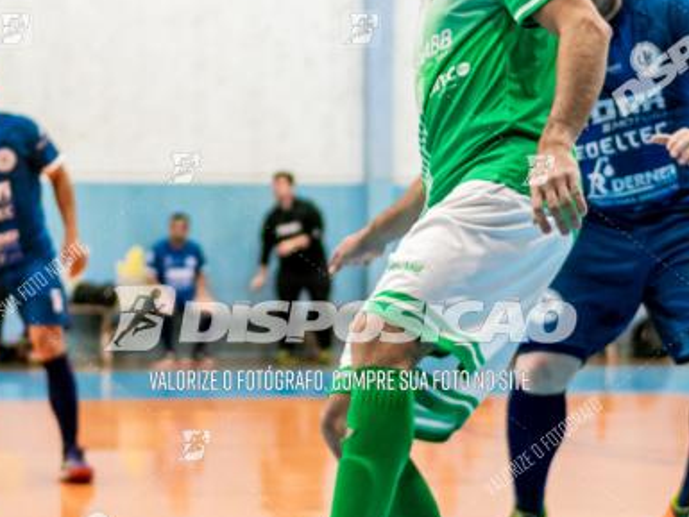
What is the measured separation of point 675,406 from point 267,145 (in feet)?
23.8

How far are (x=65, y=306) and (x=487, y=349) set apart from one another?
17.8ft

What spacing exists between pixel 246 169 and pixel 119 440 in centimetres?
908

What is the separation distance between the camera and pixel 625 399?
1558 centimetres

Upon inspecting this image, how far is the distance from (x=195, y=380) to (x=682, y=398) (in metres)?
5.18

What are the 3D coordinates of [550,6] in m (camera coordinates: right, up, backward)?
(0.47, 0.57, -4.27)

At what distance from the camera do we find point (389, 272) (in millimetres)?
4308

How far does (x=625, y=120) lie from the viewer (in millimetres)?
6477

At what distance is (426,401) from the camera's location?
14.9ft

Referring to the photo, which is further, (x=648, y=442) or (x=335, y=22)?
(x=335, y=22)

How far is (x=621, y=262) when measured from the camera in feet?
21.3

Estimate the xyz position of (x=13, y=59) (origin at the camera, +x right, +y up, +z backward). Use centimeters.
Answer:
(-350, 210, -1993)

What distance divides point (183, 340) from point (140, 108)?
2.55 meters

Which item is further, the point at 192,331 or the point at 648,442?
the point at 192,331

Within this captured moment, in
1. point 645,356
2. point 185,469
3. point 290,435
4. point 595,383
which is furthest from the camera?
point 645,356

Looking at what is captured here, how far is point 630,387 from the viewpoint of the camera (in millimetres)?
17188

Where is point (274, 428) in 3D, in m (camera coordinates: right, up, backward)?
(-0.48, -1.16, -12.72)

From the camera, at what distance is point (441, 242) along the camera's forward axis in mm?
4291

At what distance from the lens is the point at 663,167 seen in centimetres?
647

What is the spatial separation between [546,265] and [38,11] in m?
16.1

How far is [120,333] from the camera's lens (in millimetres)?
20008

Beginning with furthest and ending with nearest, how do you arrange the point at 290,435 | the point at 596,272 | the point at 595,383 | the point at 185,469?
the point at 595,383 → the point at 290,435 → the point at 185,469 → the point at 596,272
